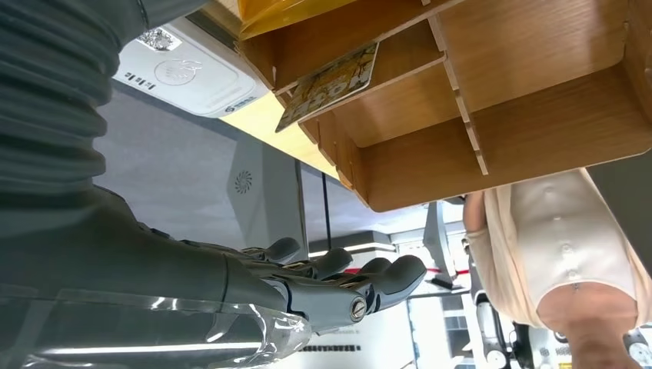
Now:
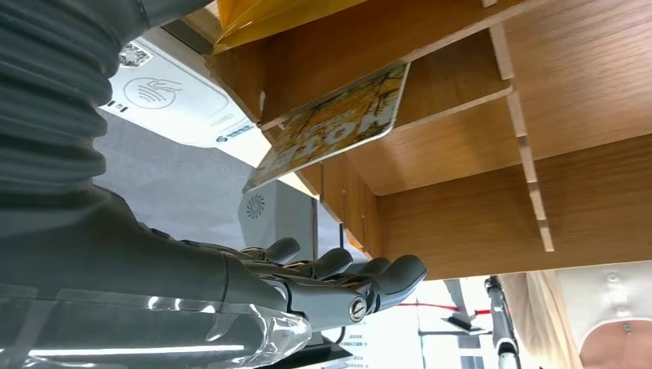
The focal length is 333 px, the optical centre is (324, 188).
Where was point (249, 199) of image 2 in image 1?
[236, 175]
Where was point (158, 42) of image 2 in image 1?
[185, 30]
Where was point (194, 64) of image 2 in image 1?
[213, 47]
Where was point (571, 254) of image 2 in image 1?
[500, 175]
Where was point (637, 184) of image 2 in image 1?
[542, 122]
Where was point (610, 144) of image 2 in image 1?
[527, 95]
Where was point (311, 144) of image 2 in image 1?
[319, 97]
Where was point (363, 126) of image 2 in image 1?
[352, 84]
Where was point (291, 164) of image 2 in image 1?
[308, 110]
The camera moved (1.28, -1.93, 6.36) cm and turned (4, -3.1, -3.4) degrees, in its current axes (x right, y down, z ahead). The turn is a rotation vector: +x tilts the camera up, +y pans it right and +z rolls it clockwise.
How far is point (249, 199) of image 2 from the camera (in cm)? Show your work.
In image 1: (236, 175)
Lens distortion: small
With the camera's turn undone = (236, 175) rotated by (-4, 3.1, 3.4) degrees = (255, 194)
Parallax in x = 255 − 249 = 6 px, too small to triangulate
Depth by eye ≈ 134.3 cm
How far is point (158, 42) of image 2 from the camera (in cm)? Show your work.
In image 1: (185, 30)
Lens distortion: small
With the camera's turn undone = (185, 30) rotated by (-4, 3.1, 3.4) degrees = (218, 53)
Parallax in x = 218 − 158 = 60 px
Pixels from centre = 218 − 324 = -106 px
Depth = (focal length × move right − pixels from centre × move ahead) ÷ parallax = (333 × 1.28 − (-106) × 6.36) ÷ 60 = (426.24 − (-674.16)) ÷ 60 = 1100.4 ÷ 60 = 18.3 cm
